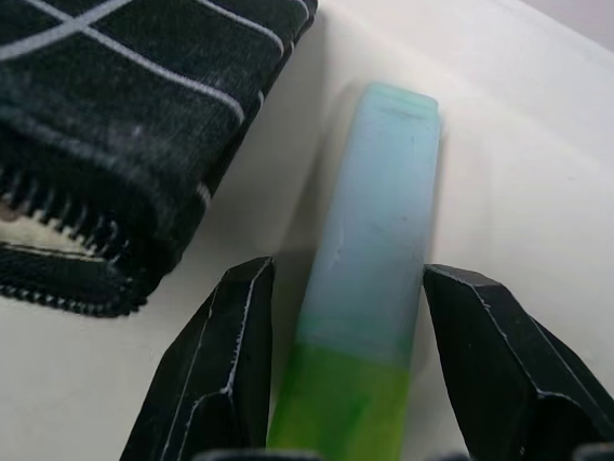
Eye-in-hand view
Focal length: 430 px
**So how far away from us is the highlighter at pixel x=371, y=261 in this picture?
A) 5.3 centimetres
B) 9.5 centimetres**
B)

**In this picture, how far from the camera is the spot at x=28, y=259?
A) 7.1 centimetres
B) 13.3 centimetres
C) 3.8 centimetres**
A)

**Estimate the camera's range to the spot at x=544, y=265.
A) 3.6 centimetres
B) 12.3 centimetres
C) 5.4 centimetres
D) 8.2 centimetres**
B)

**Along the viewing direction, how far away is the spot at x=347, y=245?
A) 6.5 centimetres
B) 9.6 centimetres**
B)

